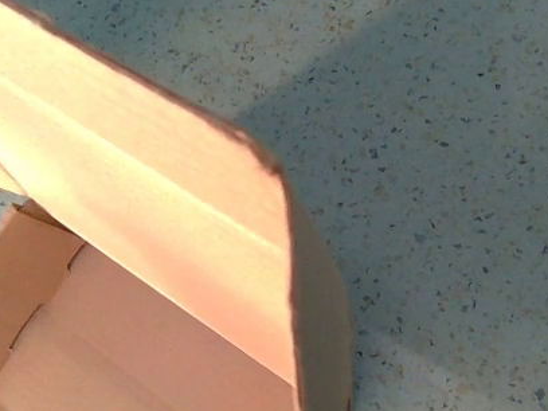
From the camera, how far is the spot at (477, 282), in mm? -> 192 millimetres
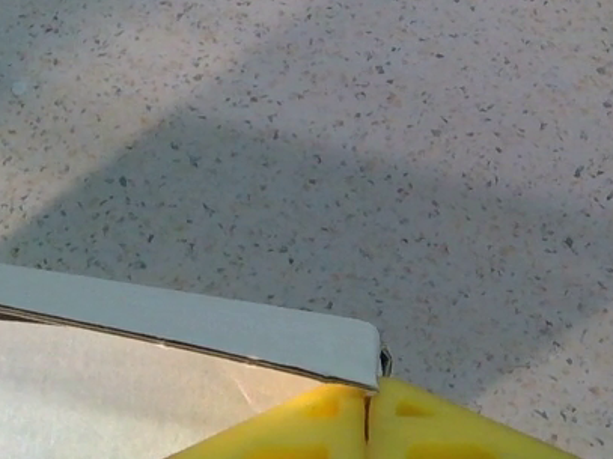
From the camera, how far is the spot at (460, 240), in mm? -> 238 millimetres
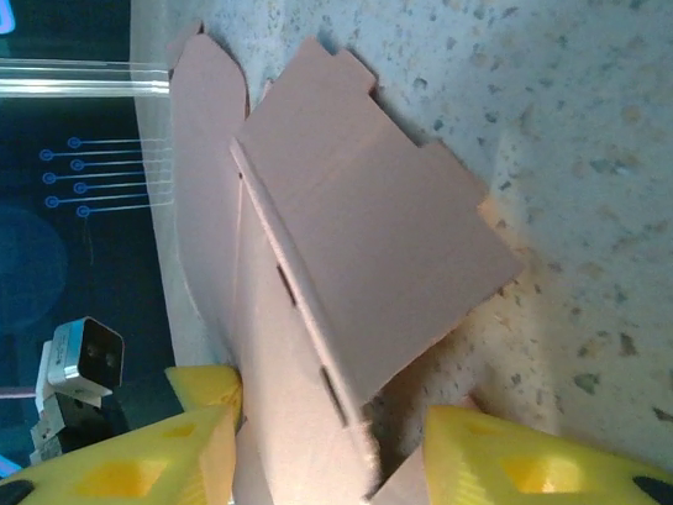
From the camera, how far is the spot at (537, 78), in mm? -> 76 millimetres
